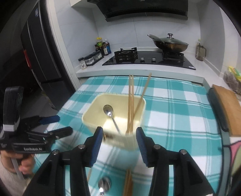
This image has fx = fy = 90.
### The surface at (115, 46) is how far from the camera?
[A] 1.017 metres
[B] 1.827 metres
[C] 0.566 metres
A

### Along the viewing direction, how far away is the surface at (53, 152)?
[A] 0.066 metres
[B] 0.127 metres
A

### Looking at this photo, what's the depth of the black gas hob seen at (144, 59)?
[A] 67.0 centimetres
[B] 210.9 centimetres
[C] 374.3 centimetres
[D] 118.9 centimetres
A

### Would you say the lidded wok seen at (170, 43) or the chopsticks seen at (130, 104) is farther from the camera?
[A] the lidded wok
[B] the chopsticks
A

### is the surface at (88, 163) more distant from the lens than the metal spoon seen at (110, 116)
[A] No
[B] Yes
A

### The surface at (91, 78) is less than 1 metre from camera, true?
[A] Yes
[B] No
A

